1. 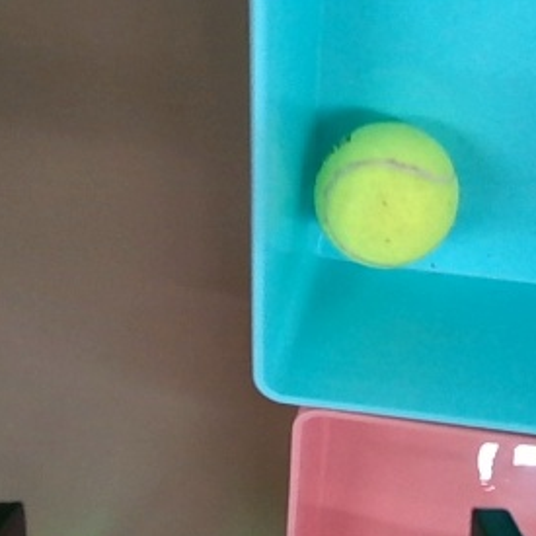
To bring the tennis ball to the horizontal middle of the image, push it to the left.
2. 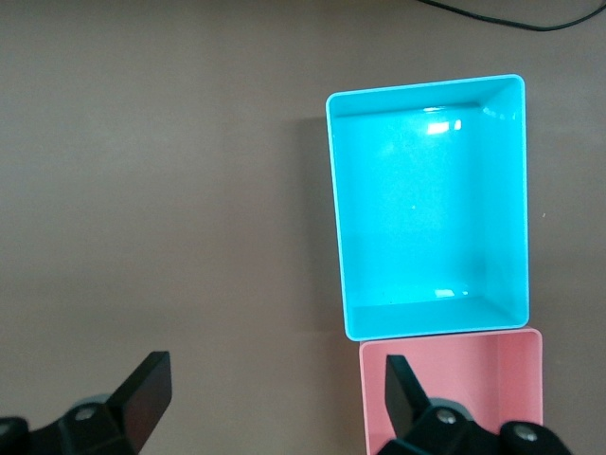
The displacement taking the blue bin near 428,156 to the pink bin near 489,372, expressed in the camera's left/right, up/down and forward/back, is 11.2 centimeters to the right, 33.6 centimeters down and 4.0 centimeters forward.
